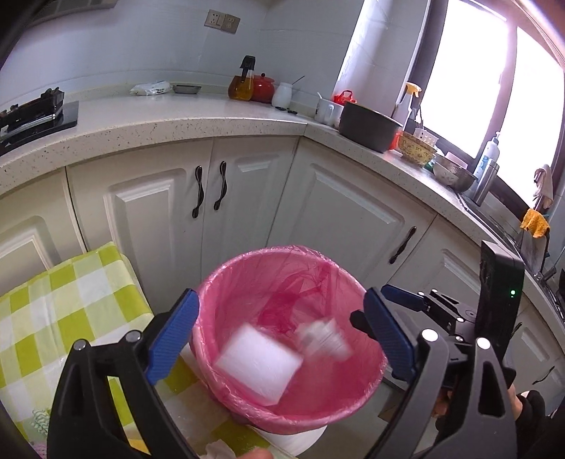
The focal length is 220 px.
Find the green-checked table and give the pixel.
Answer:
[53,318]

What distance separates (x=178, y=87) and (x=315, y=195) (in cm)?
65.7

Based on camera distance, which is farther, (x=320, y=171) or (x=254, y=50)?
(x=254, y=50)

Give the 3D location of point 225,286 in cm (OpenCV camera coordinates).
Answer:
(-7.4, 7.1, 27.7)

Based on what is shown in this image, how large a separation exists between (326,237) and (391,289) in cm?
45.8

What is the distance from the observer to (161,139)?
0.919ft

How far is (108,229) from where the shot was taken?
308 millimetres

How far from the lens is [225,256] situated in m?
0.693

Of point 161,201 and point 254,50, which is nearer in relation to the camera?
point 161,201

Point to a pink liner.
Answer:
[212,304]

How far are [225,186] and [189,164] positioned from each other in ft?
0.380

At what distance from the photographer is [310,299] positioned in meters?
0.352

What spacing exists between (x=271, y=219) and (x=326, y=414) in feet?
2.193

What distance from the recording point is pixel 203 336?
182 mm

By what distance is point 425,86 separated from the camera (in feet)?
2.513

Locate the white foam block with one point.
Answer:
(258, 364)

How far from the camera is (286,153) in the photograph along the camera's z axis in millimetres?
615

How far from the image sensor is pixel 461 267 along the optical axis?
42.5 centimetres

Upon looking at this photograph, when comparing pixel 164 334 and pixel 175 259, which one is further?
pixel 175 259

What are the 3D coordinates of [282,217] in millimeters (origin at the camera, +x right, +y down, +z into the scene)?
(3, -52, 765)
